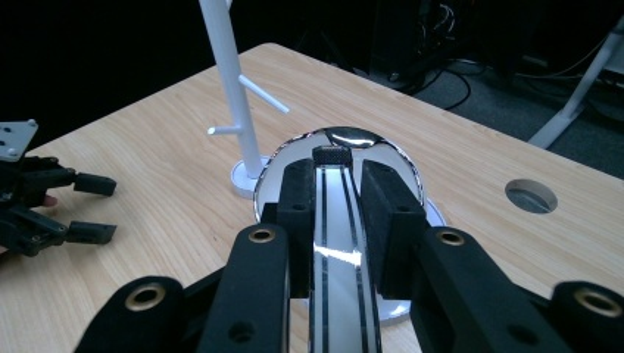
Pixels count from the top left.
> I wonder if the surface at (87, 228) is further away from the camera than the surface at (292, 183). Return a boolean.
True
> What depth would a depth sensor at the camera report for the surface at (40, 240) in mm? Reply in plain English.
The camera sees the surface at (40, 240) at a depth of 284 mm.
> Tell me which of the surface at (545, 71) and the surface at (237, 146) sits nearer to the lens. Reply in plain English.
Of the surface at (545, 71) and the surface at (237, 146), the shallower in depth is the surface at (237, 146).
